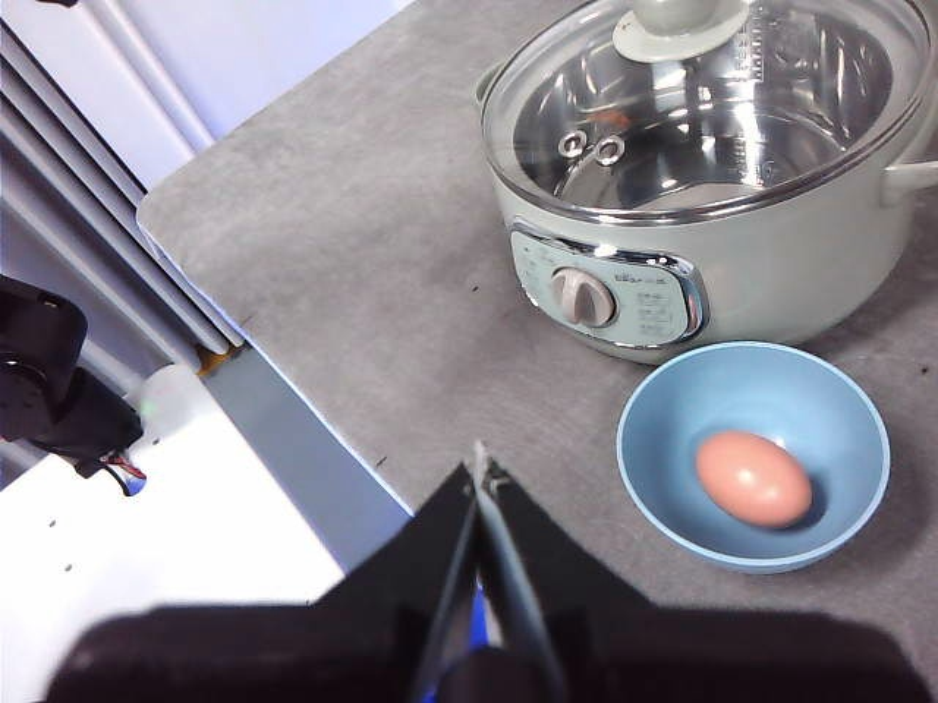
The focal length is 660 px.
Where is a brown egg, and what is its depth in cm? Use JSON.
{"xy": [751, 478], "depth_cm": 32.9}
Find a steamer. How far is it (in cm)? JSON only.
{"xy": [616, 235], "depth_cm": 32.7}
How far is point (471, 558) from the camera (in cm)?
11.3
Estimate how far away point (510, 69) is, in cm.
43.1
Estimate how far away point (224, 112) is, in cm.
142.4
